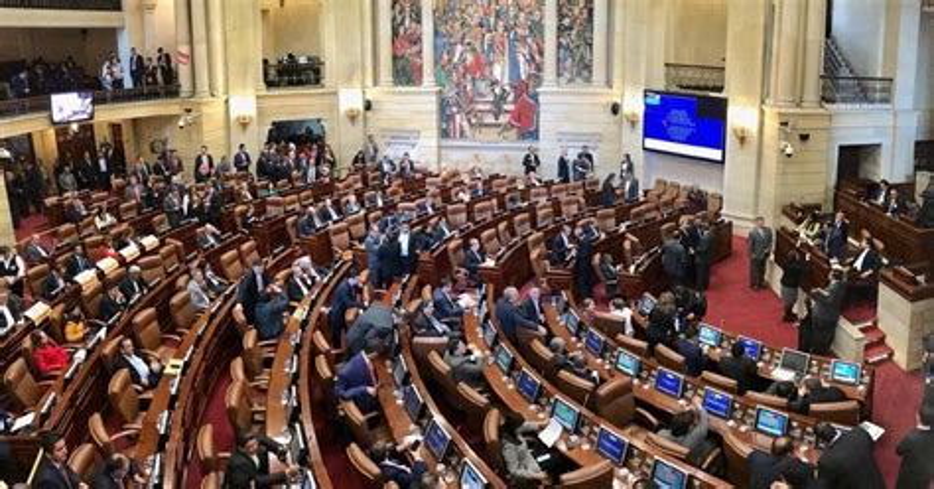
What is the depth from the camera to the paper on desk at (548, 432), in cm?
943.8
